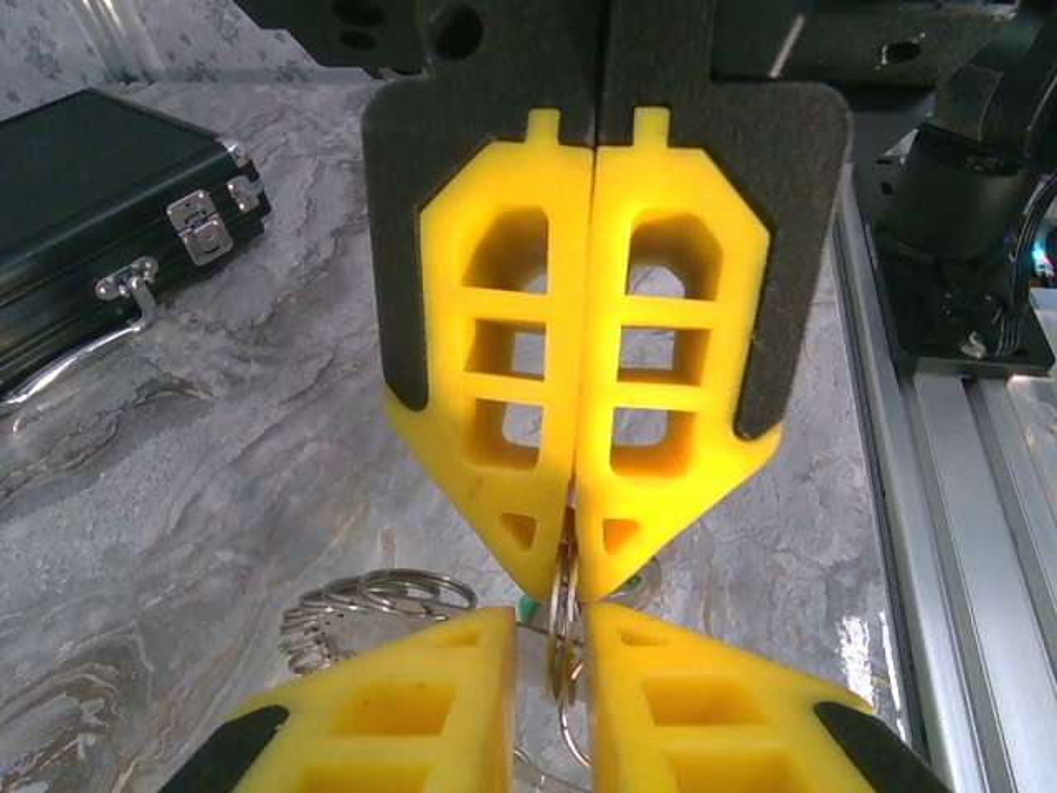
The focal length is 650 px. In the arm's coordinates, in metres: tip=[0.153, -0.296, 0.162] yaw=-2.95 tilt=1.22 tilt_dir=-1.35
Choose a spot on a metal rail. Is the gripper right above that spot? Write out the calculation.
Metal rail: pixel (942, 498)
Where the gripper would land: (548, 654)
Error right in the image ≈ 0.156 m
Error up in the image ≈ 0.120 m
Image right, in the arm's axes = (cos(yaw), sin(yaw)) = (cos(-2.95), sin(-2.95)) = (-0.982, -0.190)
Image up, in the arm's axes = (-sin(yaw), cos(yaw)) = (0.190, -0.982)
Move = error right × image right + error up × image up = 0.156 × (-0.982, -0.190) + 0.120 × (0.190, -0.982) = (-0.130, -0.147) m
Target = tip + move = (0.153, -0.296) + (-0.130, -0.147) = (0.023, -0.443) m
Distance to move = √((-0.130)² + (-0.147)²) = 0.196 m
Lined up (within 0.02 m)? 0.196 ≥ 0.02, so no
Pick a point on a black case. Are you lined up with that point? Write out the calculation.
Black case: pixel (83, 217)
Where the gripper would land: (548, 654)
Error right in the image ≈ -0.256 m
Error up in the image ≈ 0.270 m
Image right, in the arm's axes = (cos(yaw), sin(yaw)) = (cos(-2.95), sin(-2.95)) = (-0.982, -0.190)
Image up, in the arm's axes = (-sin(yaw), cos(yaw)) = (0.190, -0.982)
Move = error right × image right + error up × image up = -0.256 × (-0.982, -0.190) + 0.270 × (0.190, -0.982) = (0.303, -0.216) m
Target = tip + move = (0.153, -0.296) + (0.303, -0.216) = (0.456, -0.512) m
Distance to move = √(0.303² + (-0.216)²) = 0.372 m
Lined up (within 0.02 m)? 0.372 ≥ 0.02, so no
